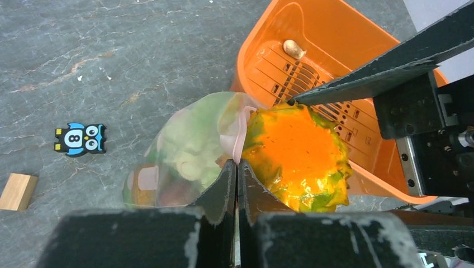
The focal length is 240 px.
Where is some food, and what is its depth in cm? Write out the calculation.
Position in the image: (295, 150)
Edge pixels: (243, 151), (348, 163)
Span in the image = sqrt((348 - 243)^2 + (163 - 151)^2) = 106 px
True span ≈ 6.8 cm
Depth = focal length * true span / span in the image = 240 * 6.8 / 106 = 15.4 cm
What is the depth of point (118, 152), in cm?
41.2
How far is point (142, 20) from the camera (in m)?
0.49
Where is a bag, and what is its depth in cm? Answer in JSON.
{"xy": [199, 139], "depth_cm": 17.9}
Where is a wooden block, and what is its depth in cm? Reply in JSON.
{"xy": [15, 197], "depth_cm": 33.7}
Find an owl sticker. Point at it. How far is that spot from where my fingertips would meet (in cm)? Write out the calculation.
Where the fingertips would meet: at (237, 165), depth ≈ 14.9 cm
Owl sticker: at (81, 139), depth ≈ 38.4 cm
Forward = object depth - fingertip depth = 38.4 - 14.9 = 23.5 cm
Right of the fingertips ≈ -25.4 cm
Down from the fingertips ≈ -1.1 cm
Straight-line distance = sqrt(forward^2 + right^2 + down^2) = sqrt(23.5^2 + (-25.4)^2 + (-1.1)^2) = 34.6 cm
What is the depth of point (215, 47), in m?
0.52
